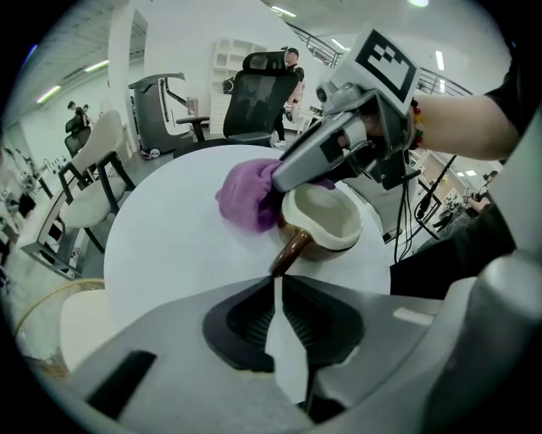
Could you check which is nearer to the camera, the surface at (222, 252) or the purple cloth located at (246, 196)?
the purple cloth located at (246, 196)
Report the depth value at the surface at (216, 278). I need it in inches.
5 inches
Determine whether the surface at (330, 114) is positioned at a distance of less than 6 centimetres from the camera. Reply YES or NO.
NO
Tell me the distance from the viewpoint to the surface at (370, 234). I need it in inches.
9 inches
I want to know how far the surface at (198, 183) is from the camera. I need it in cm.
22 centimetres
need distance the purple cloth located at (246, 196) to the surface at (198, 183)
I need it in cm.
16 centimetres
